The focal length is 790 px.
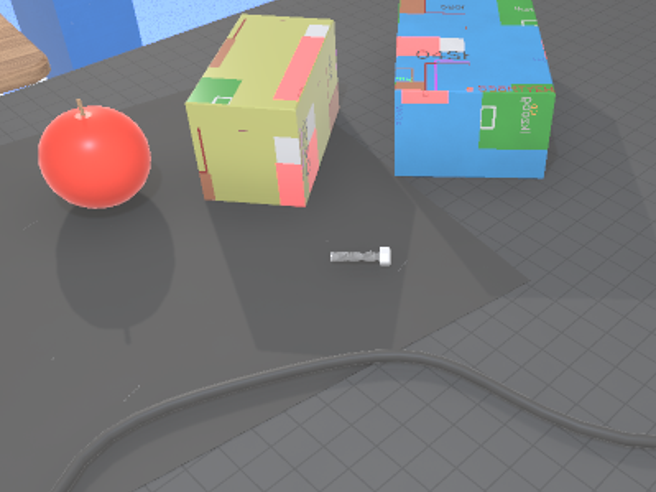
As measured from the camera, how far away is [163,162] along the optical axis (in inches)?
21.39

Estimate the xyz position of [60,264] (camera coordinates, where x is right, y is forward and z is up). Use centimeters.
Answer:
(-14.9, 46.8, -1.0)

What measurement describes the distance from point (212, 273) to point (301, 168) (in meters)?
0.082

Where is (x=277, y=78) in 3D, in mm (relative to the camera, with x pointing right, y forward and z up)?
(-29, 482, 100)

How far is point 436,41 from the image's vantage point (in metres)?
0.525

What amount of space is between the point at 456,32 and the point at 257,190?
0.175m

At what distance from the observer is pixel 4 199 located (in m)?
0.519

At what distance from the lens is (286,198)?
494 mm

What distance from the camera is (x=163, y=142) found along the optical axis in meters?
0.562

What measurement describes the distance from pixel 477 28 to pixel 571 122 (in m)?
0.096

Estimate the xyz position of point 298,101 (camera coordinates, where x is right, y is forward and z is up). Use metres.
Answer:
(-0.016, 0.460, 0.082)

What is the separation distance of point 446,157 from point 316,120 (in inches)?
3.37

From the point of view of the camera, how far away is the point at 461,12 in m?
0.559

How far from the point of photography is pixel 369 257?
17.63 inches

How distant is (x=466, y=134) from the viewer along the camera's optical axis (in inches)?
19.32

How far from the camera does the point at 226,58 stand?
504 millimetres
